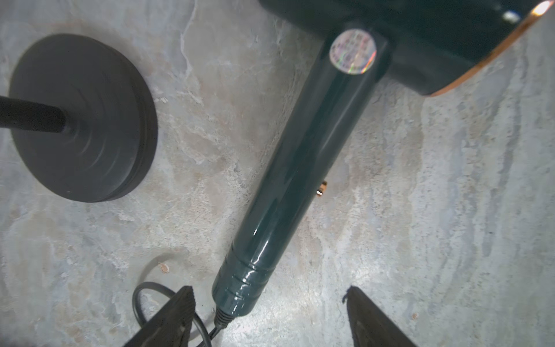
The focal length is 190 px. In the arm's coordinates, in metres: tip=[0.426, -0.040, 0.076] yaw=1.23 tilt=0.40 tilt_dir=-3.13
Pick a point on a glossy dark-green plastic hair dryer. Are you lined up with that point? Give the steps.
Glossy dark-green plastic hair dryer: at (288, 180)
Where the gripper would land: (276, 265)
Gap right in the image ≈ 0.007 m
Gap up in the image ≈ 0.050 m
Image right, in the arm's axes = (cos(yaw), sin(yaw)) = (cos(1.23), sin(1.23)) = (0.334, 0.942)
Image up, in the arm's axes = (-sin(yaw), cos(yaw)) = (-0.942, 0.334)
Move = gap right * image right + gap up * image up = 0.007 * (0.334, 0.942) + 0.050 * (-0.942, 0.334) = (-0.045, 0.023) m
Target = tip + move = (0.426, -0.040) + (-0.045, 0.023) = (0.381, -0.017) m
Length of the move = sqrt((-0.045)^2 + 0.023^2) = 0.051 m
Lined up (within 0.02 m)? 0.051 >= 0.02, so no
